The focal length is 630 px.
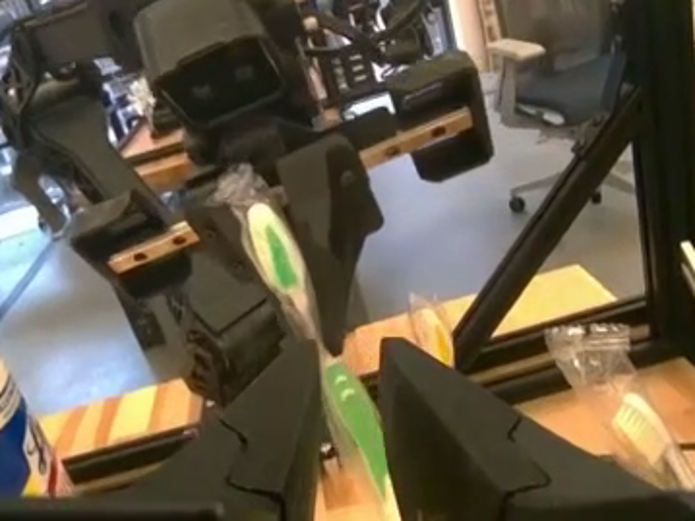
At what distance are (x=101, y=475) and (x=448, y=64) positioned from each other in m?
0.509

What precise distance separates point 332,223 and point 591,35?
9.377 feet

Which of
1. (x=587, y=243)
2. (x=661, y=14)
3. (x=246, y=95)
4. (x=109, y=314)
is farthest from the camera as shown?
(x=109, y=314)

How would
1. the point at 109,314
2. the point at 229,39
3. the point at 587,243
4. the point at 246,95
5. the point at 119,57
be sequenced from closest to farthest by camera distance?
1. the point at 229,39
2. the point at 246,95
3. the point at 119,57
4. the point at 587,243
5. the point at 109,314

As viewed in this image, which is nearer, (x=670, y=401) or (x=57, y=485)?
(x=57, y=485)

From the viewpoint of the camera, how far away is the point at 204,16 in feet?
0.728

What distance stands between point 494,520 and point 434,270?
100.30 inches

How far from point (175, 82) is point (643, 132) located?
367mm

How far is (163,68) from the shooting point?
0.720ft

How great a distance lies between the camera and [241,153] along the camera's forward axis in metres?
0.257

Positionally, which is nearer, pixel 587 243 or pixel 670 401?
pixel 670 401

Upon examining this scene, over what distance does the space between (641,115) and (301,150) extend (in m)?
0.317

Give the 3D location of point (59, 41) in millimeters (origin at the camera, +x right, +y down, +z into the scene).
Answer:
(-202, -153, 417)

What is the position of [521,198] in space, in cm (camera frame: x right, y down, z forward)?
(79.2, -28.7, 294.9)

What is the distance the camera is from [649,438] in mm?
259

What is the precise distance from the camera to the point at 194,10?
0.223 m

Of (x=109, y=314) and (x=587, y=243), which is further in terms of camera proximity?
(x=109, y=314)

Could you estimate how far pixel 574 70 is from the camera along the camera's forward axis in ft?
8.568

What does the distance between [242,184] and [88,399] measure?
2.351 m

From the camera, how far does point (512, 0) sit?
2.741 m

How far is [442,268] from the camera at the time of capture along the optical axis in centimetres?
259.1

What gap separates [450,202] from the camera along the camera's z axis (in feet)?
10.323

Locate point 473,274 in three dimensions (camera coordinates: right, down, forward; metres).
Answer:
(0.481, 0.051, 2.490)
